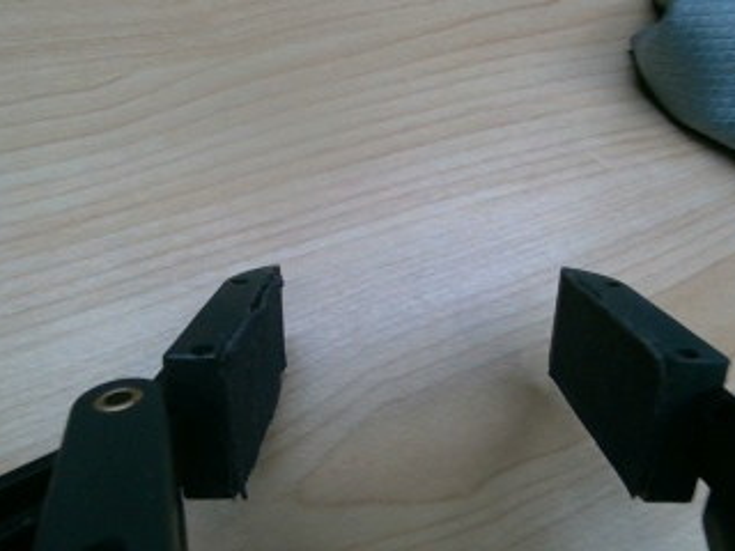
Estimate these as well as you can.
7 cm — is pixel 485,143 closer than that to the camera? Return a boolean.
false

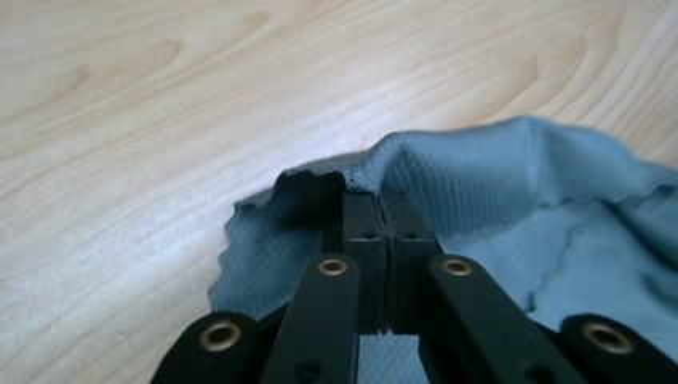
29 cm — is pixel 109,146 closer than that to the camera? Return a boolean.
true

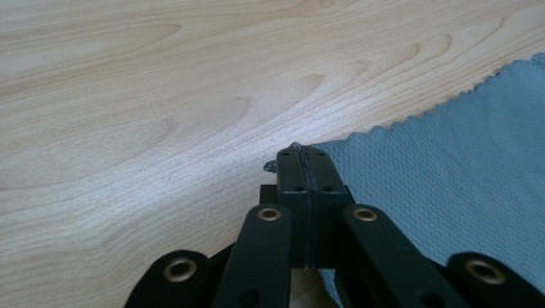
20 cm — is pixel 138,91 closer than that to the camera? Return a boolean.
true

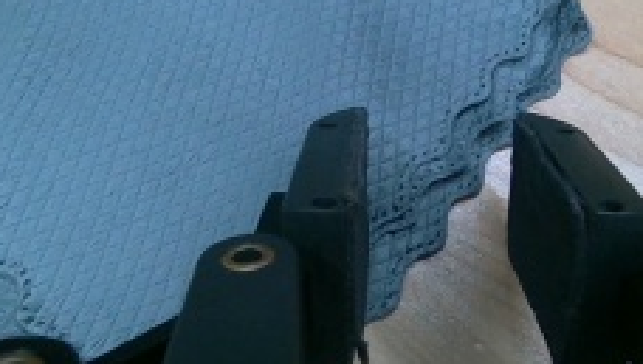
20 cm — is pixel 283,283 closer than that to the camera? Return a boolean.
true

